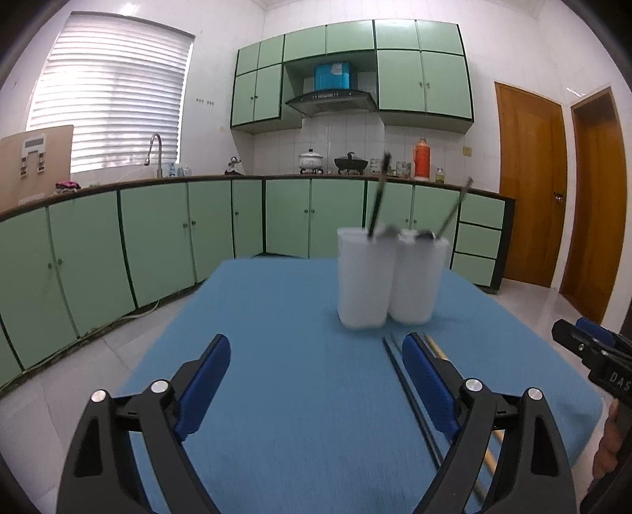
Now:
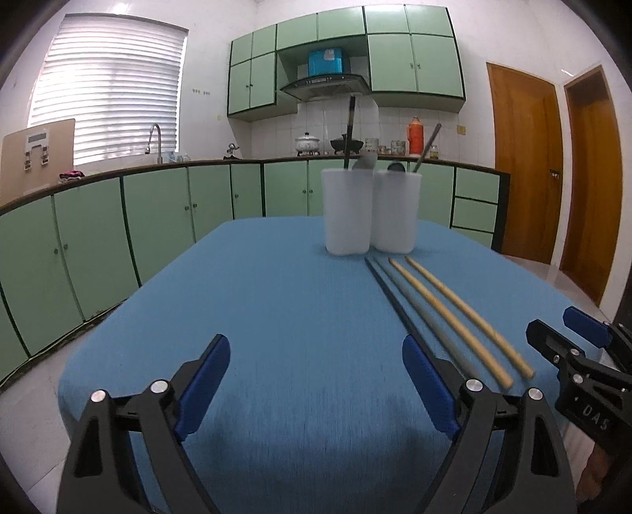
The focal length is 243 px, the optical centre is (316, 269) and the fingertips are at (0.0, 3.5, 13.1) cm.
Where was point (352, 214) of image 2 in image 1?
[371, 288]
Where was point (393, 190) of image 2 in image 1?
[417, 260]
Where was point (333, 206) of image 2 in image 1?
[351, 275]
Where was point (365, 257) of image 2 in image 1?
[383, 335]
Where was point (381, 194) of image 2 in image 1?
[403, 264]
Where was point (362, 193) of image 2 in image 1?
[383, 264]
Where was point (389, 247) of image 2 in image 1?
[406, 317]
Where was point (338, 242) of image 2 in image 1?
[353, 314]
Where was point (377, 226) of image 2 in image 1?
[395, 296]
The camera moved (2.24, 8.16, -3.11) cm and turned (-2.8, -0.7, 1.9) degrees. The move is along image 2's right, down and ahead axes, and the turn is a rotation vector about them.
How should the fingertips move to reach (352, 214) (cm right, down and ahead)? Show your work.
Same point in image 1: (371, 288)
Lens distortion: small
Corrected for the turn = (371, 288) rotated by (2.8, 0.7, -1.9) degrees = (374, 274)
Shift in y = 274 - 214 = 60 px
Pixels from centre = 274 - 269 = 5 px
Depth = (focal length * move down - pixels from centre * move ahead) / shift = (243 * 8.16 - 5 * (-3.11)) / 60 = (1982.88 - (-15.55)) / 60 = 1998.43 / 60 = 33.3 cm
Right of the camera ~ 5.0 cm
Down from the camera ~ -7.8 cm
Offset = (right, down, depth) - fingertips = (5.0, -7.8, 33.3) - (0.0, 3.5, 13.1) = (5.0, -11.3, 20.2) cm
Would the fingertips close on that exact spot? no
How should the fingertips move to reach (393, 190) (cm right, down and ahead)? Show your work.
Same point in image 1: (417, 260)
Lens distortion: too large to triangulate
Estimated depth ~ 31.6 cm
Right of the camera ~ 10.7 cm
Down from the camera ~ -11.1 cm
Offset = (right, down, depth) - fingertips = (10.7, -11.1, 31.6) - (0.0, 3.5, 13.1) = (10.7, -14.6, 18.5) cm
Would the fingertips close on that exact spot? no
